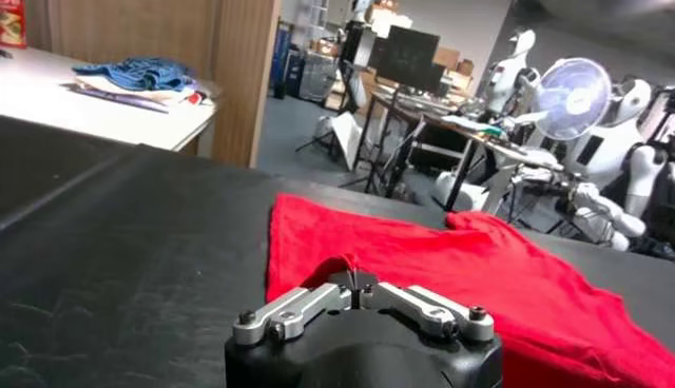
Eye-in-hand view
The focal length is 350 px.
[request] If I'm looking through this camera, how far away is the spot at pixel x=140, y=366? No need to be exact.
[reply] Looks like 233 mm.
[request] How much further from the lens than the spot at pixel x=61, y=130 is the spot at pixel x=320, y=176? No need to be exact.
[reply] Looks like 2423 mm.
[request] If I'm looking through this camera, how far away is the spot at pixel x=201, y=159? No need to be exact.
[reply] Roughly 578 mm.
